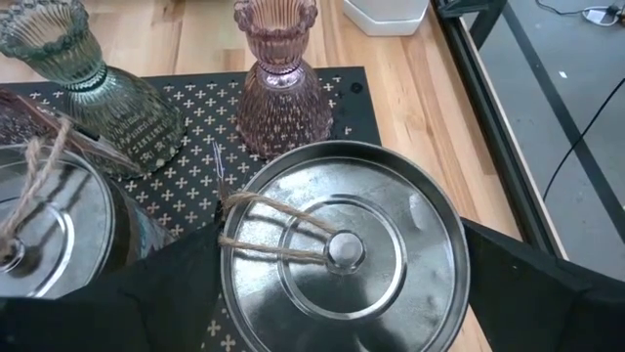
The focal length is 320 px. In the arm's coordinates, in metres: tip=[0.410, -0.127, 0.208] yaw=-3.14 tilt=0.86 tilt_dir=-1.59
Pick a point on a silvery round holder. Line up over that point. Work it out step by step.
Silvery round holder: at (344, 248)
Going straight down, the gripper lands at: (339, 232)
Gap right in the image ≈ 0.002 m
Gap up in the image ≈ -0.006 m
Image right, in the arm's axes = (cos(yaw), sin(yaw)) = (cos(-3.14), sin(-3.14)) = (-1.000, -0.002)
Image up, in the arm's axes = (-sin(yaw), cos(yaw)) = (0.002, -1.000)
Move = gap right × image right + gap up × image up = 0.002 × (-1.000, -0.002) + (-0.006) × (0.002, -1.000) = (-0.002, 0.006) m
Goal = tip + move = (0.410, -0.127) + (-0.002, 0.006) = (0.408, -0.121) m
Length of the move = √((-0.002)² + 0.006²) = 0.006 m
Already lined up (within 0.02 m)? 0.006 < 0.02, so yes
